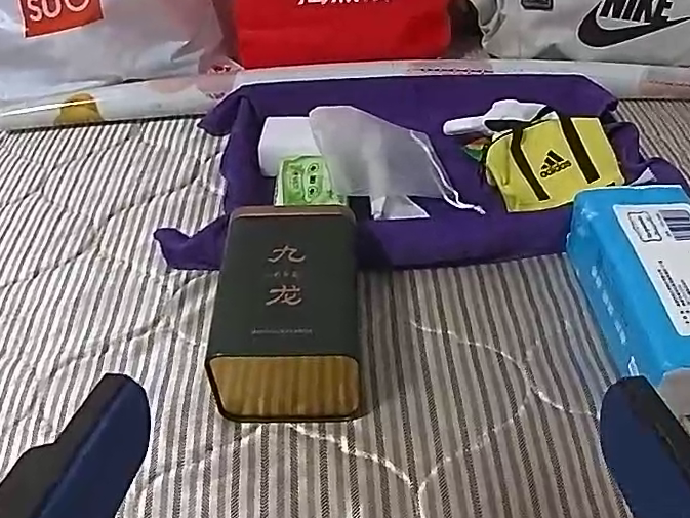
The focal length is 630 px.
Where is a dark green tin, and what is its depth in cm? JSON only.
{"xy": [286, 316], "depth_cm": 32.3}
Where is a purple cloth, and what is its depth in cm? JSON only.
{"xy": [438, 239], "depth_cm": 42.3}
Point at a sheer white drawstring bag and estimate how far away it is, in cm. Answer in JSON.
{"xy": [376, 157], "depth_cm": 48.2}
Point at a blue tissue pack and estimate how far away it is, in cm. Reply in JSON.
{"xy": [674, 295], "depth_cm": 33.8}
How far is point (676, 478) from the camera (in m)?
0.082
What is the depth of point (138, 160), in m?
0.540
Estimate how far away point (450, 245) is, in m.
0.426
